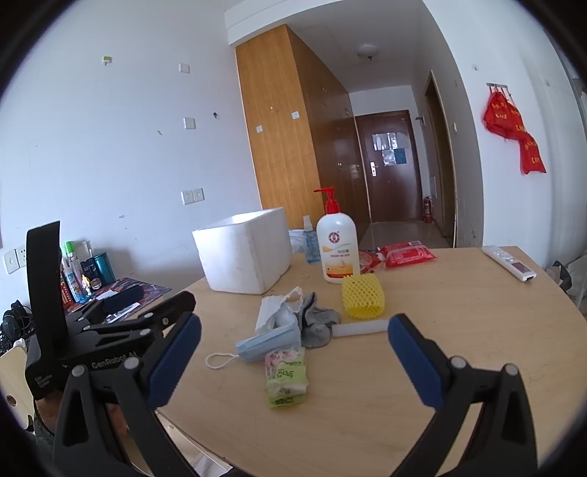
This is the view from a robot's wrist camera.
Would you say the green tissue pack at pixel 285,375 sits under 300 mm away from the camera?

yes

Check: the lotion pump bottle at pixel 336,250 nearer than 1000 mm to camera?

yes

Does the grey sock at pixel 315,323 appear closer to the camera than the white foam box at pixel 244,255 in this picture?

yes

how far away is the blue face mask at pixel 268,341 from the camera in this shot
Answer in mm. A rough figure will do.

272 mm

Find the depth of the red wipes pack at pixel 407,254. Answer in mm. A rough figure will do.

469 mm

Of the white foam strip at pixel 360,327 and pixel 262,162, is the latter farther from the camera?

yes

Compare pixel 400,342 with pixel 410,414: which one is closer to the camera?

pixel 400,342

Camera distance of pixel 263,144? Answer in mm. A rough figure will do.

1814 mm

